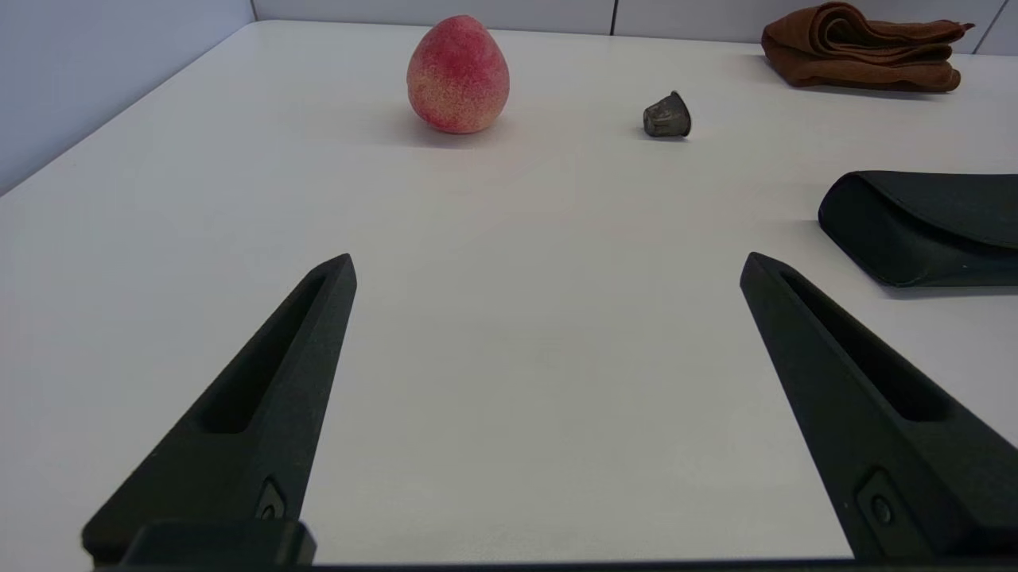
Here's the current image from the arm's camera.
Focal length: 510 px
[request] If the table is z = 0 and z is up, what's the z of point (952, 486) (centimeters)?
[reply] It's 11.7 cm up.
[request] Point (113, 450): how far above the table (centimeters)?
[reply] Its height is 0.0 cm.
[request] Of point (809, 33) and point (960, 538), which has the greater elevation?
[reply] Point (960, 538) is higher.
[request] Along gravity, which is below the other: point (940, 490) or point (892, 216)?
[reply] It's point (892, 216).
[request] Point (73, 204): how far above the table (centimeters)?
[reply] It's 0.0 cm up.
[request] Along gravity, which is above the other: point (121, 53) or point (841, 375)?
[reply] Point (841, 375) is higher.
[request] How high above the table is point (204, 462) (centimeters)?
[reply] It's 11.3 cm up.
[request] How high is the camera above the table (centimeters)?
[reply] The camera is at 17.6 cm.
